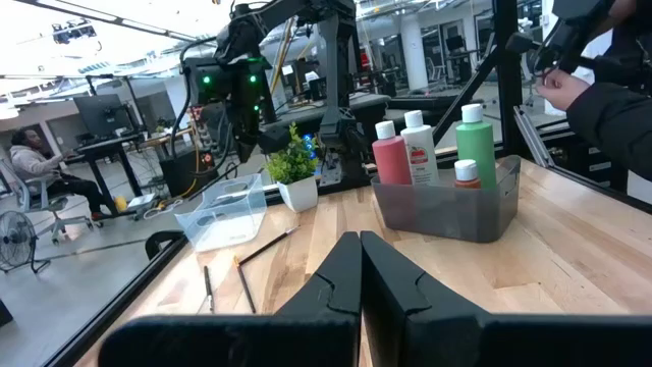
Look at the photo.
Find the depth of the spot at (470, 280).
It's roughly 14.7 in from the lens.
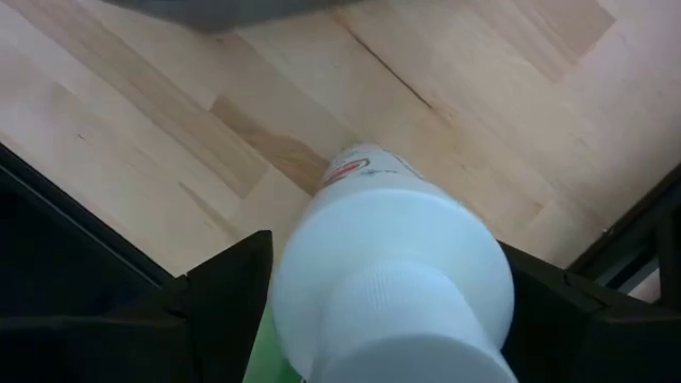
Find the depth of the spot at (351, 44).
It's roughly 7.4 in from the lens.
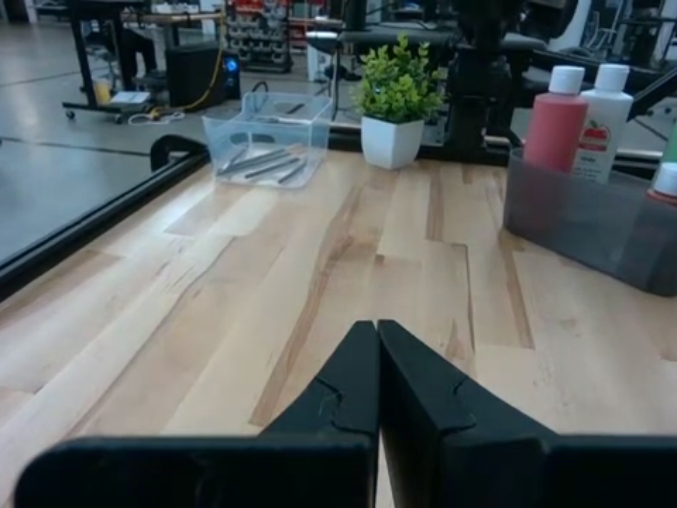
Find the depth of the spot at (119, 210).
It's roughly 19.2 in from the lens.
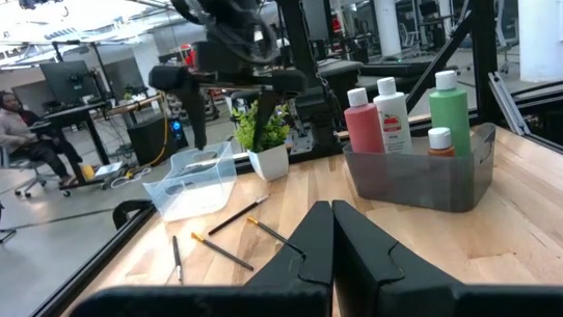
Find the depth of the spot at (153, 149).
It's roughly 158.7 in from the lens.
